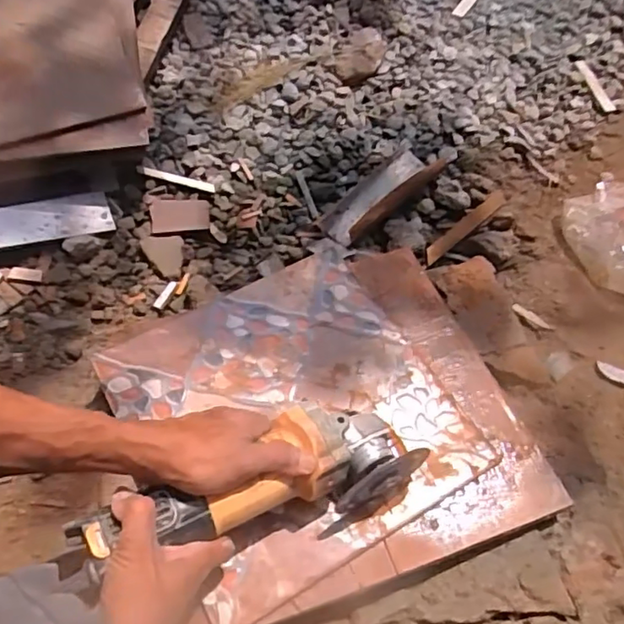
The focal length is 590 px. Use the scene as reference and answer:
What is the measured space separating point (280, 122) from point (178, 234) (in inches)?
10.28

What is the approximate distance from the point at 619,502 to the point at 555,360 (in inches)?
7.13

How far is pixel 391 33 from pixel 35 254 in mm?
690

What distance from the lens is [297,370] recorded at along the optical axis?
0.609 meters

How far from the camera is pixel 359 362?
0.617m

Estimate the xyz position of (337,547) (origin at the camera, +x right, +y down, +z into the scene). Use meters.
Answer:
(0.022, 0.208, 0.517)

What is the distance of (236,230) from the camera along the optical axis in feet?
2.747

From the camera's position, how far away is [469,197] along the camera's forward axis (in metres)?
0.885

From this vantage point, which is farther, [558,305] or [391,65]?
[391,65]

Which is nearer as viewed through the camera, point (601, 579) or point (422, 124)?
point (601, 579)

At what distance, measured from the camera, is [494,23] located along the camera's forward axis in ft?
3.558

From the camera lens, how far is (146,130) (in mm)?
768

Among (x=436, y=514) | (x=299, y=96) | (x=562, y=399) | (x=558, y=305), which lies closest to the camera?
(x=436, y=514)

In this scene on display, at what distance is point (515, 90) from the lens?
1014mm

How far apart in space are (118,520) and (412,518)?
0.261 metres

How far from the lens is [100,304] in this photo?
750 millimetres

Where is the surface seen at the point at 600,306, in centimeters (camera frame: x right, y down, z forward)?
(38.9, -0.7, 80.0)

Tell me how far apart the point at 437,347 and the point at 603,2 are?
961 millimetres

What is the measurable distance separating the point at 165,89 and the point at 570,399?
742 millimetres

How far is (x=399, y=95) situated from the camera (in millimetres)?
980

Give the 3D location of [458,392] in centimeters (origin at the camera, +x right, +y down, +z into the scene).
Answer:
(15.1, 8.3, 60.9)

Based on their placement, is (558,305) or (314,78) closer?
(558,305)

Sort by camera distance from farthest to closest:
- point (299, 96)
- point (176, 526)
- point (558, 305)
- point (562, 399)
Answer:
1. point (299, 96)
2. point (558, 305)
3. point (562, 399)
4. point (176, 526)
